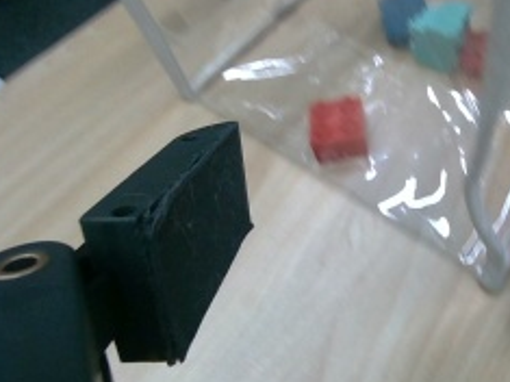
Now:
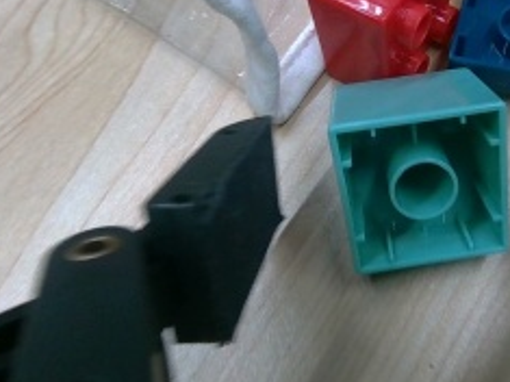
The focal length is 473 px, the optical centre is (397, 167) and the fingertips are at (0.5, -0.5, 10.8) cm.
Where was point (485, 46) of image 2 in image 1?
out of view
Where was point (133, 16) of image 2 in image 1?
[403, 224]
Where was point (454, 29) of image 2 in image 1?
out of view
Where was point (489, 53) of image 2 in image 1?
out of view
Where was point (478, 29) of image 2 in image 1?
out of view
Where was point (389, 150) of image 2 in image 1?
out of view
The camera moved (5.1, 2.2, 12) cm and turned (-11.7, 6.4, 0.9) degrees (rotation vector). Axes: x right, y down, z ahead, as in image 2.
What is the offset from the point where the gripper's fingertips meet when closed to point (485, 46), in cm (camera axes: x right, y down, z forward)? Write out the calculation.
Same point in image 1: out of view, so can't triangulate
Depth ≈ 11.5 cm
Right of the camera = (x - centre x) * depth / focal length = (485 - 397) * 11.5 / 473 = 2.1 cm
Down from the camera = (y - centre y) * depth / focal length = (46 - 167) * 11.5 / 473 = -2.9 cm
Offset = (right, down, depth) - fingertips = (2.1, -2.9, 11.5) - (0.5, -0.5, 10.8) = (1.6, -2.4, 0.7) cm
If I closed now, would that point be between the fingertips? no
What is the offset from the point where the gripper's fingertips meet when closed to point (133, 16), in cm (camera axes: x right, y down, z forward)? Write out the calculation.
Same point in image 1: (403, 224)
Lens distortion: small
With the camera's turn undone = (403, 224) rotated by (11.7, -6.4, -0.9) degrees = (350, 127)
Disparity in x = 350 - 133 = 217 px
Pixels from centre = 350 - 397 = -47 px
Depth = (focal length * move right - pixels from centre * move ahead) / disparity = (473 * 5.1 - (-47) * 12) / 217 = (2412.3 - (-564)) / 217 = 2976.3 / 217 = 13.7 cm
Right of the camera = (x - centre x) * depth / focal length = (133 - 397) * 13.7 / 473 = -7.6 cm
Down from the camera = (y - centre y) * depth / focal length = (16 - 167) * 13.7 / 473 = -4.4 cm
Offset = (right, down, depth) - fingertips = (-7.6, -4.4, 13.7) - (0.5, -0.5, 10.8) = (-8.1, -3.9, 2.9) cm
If I closed now, would that point be between the fingertips? no
